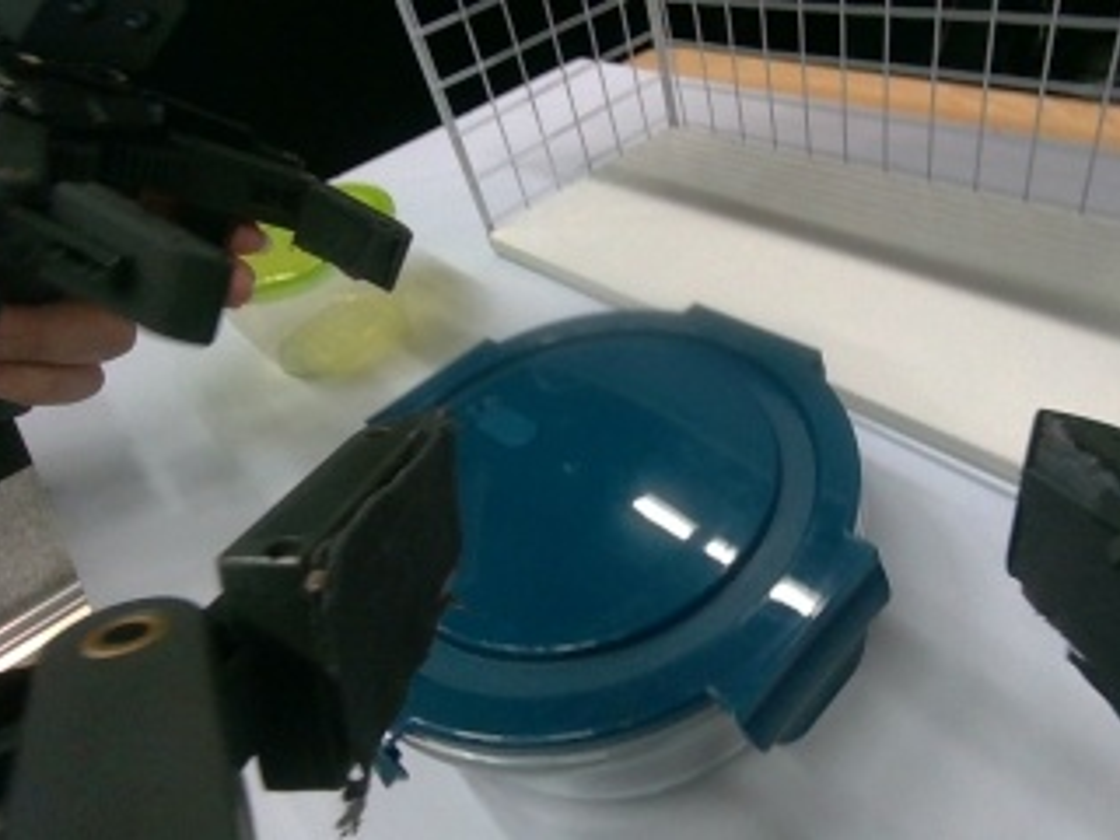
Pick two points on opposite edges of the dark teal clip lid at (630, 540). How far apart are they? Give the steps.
Actual size ≈ 14.0 cm
Opposite edges: (624, 311), (638, 791)
Size in the image = √((638 − 624)² + (791 − 311)²) = 480 px
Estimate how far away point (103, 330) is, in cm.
24.9
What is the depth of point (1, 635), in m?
1.005
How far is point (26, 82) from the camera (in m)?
0.208
